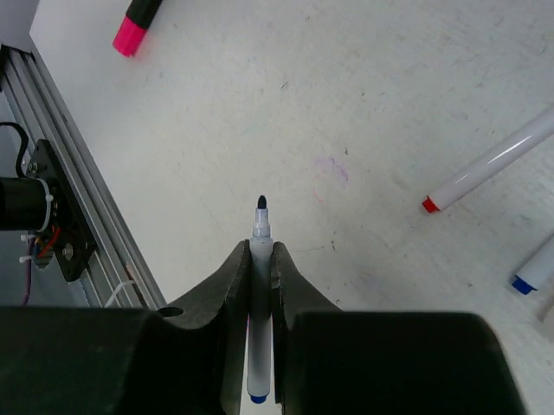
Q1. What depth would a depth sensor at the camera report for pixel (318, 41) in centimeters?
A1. 21.5

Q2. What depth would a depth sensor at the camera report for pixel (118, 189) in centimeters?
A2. 34.5

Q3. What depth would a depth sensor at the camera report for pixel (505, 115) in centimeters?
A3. 15.6

